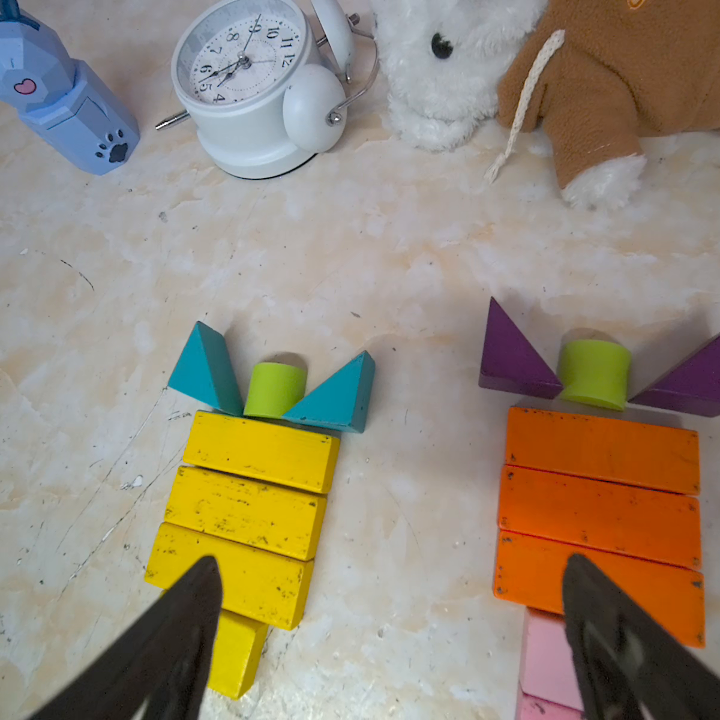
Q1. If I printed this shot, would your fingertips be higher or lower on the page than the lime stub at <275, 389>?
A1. lower

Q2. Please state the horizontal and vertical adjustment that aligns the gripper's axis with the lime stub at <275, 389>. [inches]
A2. left 2.6 / down 1.5

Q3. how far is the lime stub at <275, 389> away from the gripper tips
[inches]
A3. 6.5

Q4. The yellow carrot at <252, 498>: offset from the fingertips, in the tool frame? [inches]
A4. left 3.0 / down 3.2 / forward 4.2

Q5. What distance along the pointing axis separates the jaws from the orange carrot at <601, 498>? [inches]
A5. 3.4

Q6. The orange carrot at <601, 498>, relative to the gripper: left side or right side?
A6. right

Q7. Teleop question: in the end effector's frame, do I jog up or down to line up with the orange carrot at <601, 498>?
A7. down

